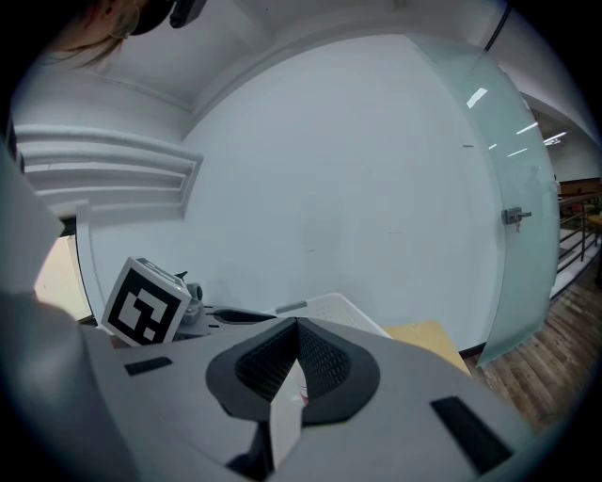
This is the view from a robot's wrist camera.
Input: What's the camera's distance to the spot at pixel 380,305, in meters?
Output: 0.710 meters
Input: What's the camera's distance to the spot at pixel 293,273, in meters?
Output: 0.872 meters
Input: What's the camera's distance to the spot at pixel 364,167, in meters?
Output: 0.632 meters
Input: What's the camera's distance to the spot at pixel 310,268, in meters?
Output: 0.827 meters
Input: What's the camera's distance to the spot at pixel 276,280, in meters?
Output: 0.926 meters
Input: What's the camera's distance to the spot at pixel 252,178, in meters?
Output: 0.858 meters
